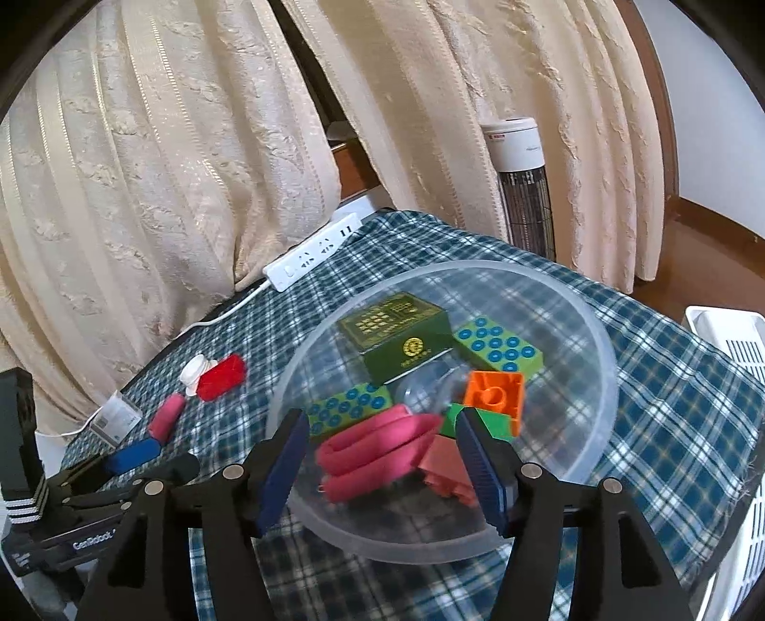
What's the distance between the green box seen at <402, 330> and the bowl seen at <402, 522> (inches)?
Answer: about 4.6 in
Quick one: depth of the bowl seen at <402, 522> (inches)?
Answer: about 5.4 in
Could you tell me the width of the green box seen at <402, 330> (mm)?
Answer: about 62 mm
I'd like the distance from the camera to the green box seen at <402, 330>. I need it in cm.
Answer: about 18.8 cm
